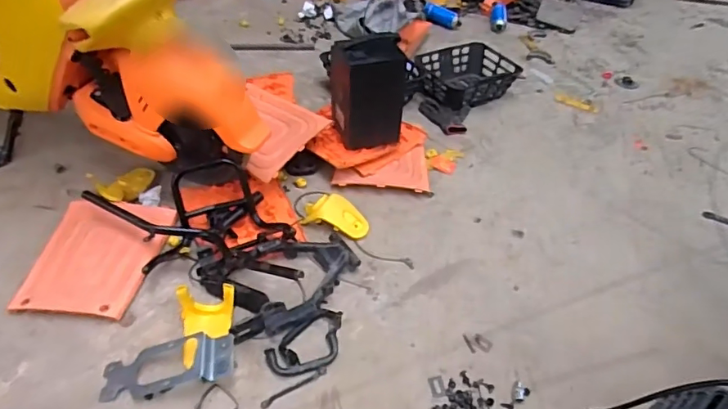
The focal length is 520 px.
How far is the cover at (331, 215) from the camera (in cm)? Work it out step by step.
Edge pixels: (304, 206), (369, 226)
True size ≈ 17.2 cm
Size in pixels = √((369 − 304)² + (226 − 206)²) = 68 px
Distance from the camera = focal length × true size ÷ size in pixels = 520 × 17.2 ÷ 68 = 131.5 cm
